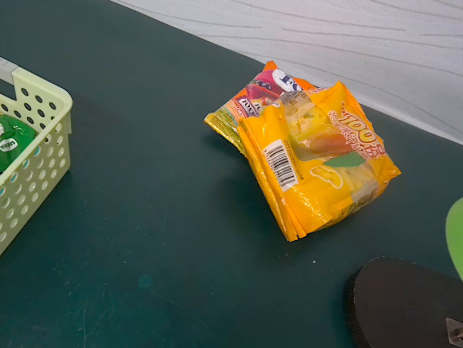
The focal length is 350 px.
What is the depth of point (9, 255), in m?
0.320
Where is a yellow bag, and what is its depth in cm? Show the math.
Pixel: (316, 151)
Opposite edges: (280, 96), (348, 214)
Apparent span = sqrt((348 - 280)^2 + (214 - 96)^2) = 136 px
Physical span ≈ 14.8 cm
Depth = focal length * physical span / apparent span = 350 * 14.8 / 136 = 38.1 cm
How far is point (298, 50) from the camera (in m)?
0.516
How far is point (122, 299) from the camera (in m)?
0.320
